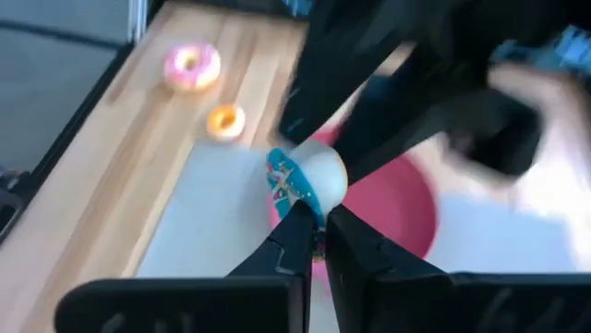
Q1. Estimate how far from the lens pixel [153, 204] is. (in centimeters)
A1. 35.9

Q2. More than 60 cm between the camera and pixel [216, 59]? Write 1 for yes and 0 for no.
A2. 0

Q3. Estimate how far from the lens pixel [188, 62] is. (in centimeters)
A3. 44.5

